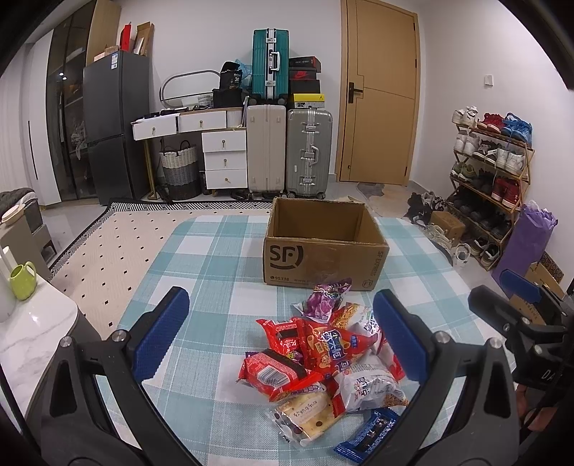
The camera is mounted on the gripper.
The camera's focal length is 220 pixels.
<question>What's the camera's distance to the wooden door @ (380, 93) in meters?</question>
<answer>1.80</answer>
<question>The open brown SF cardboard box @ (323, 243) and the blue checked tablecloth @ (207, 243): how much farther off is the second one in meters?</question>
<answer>0.16</answer>
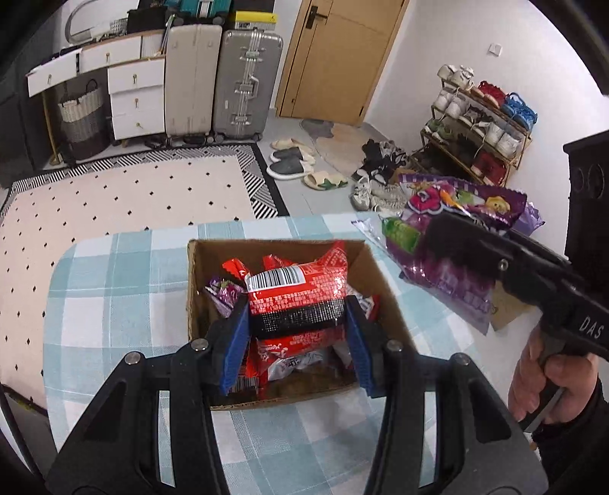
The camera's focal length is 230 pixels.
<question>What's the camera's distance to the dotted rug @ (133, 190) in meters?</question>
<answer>0.93</answer>
